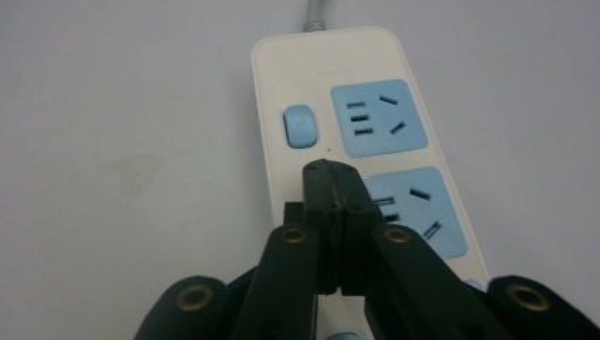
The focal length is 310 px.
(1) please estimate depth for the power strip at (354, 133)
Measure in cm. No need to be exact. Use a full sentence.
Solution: Relative to the camera, the power strip at (354, 133) sits at a depth of 12 centimeters.
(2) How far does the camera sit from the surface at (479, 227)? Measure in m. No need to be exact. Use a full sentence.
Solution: Looking through the camera, the surface at (479, 227) is about 0.14 meters away.
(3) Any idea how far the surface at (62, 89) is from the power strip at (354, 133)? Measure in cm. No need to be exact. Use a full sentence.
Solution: The estimated distance from the power strip at (354, 133) to the surface at (62, 89) is 15 centimeters.
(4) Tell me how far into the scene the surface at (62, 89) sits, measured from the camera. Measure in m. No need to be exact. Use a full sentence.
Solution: In camera coordinates, the surface at (62, 89) has a depth of 0.16 meters.
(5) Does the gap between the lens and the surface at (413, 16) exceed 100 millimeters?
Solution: yes
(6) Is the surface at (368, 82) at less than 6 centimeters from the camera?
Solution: no
